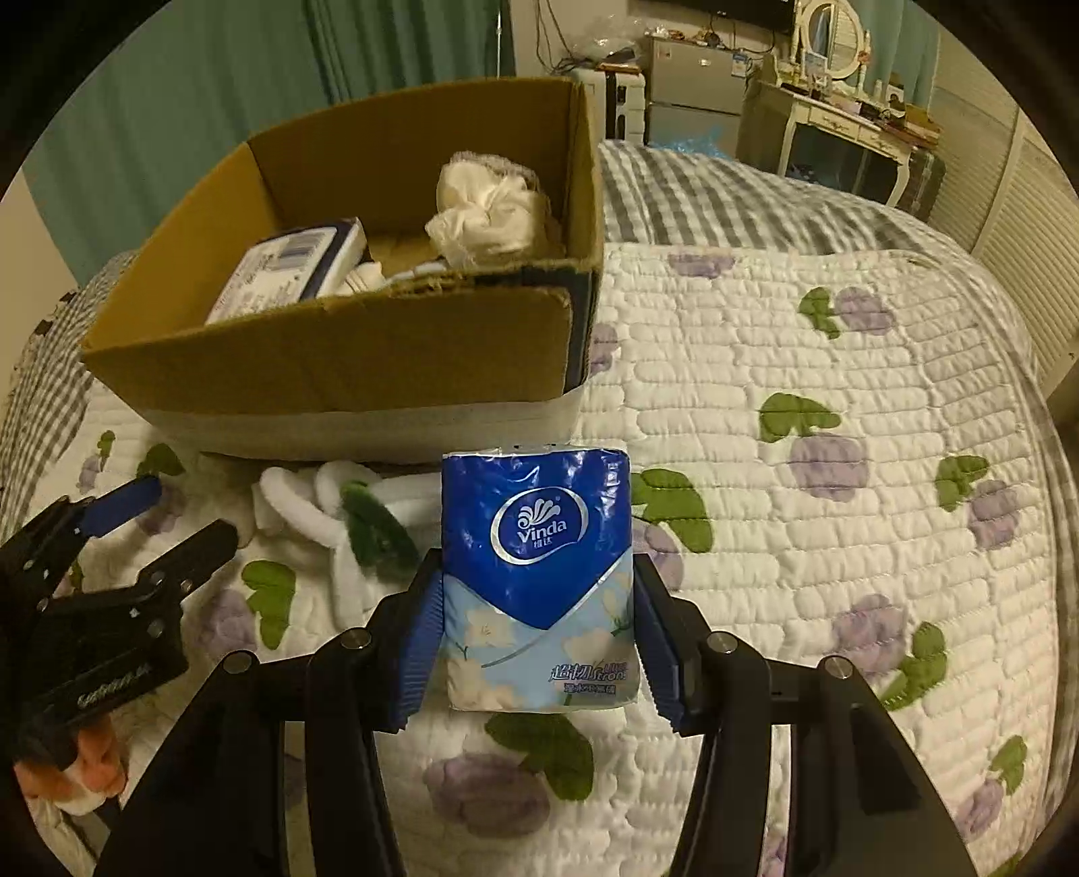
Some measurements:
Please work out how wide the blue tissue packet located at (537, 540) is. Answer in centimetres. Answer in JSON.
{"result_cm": 5}

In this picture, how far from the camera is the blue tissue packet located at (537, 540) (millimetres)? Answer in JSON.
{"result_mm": 101}

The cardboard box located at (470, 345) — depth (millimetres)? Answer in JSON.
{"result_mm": 101}

